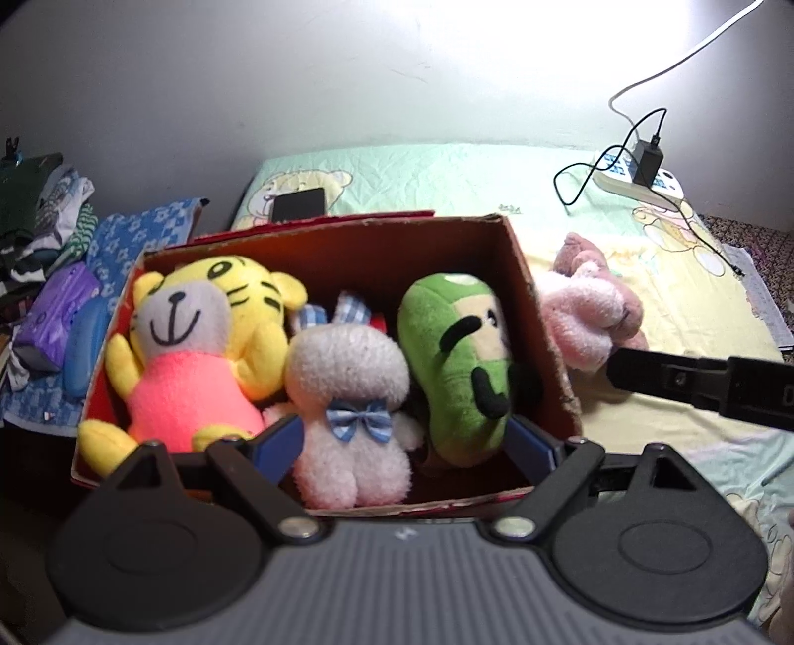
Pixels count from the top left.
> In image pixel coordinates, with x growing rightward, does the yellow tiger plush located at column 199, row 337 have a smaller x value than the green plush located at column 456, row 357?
yes
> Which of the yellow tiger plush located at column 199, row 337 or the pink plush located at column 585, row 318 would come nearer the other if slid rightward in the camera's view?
the yellow tiger plush
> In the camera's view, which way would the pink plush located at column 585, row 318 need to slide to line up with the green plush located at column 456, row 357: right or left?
left
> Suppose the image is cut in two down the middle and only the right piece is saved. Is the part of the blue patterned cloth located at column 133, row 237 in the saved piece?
no
